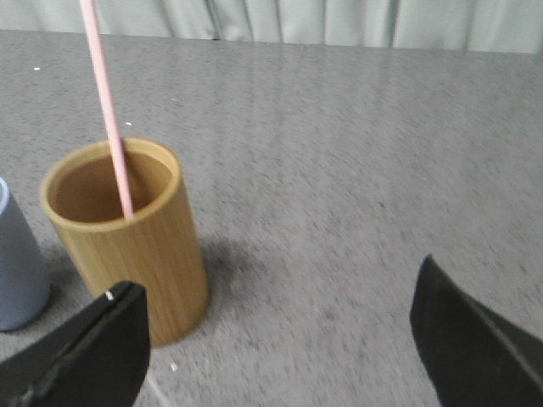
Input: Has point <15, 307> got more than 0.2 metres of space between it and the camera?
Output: yes
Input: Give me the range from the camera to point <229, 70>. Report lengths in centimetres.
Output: About 63.0 centimetres.
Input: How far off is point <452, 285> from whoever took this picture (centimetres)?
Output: Looks like 10.3 centimetres.
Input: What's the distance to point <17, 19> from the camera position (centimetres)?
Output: Looks like 76.7 centimetres.
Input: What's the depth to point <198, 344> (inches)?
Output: Around 12.2 inches.
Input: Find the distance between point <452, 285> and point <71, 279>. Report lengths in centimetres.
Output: Around 33.6 centimetres, point to point.
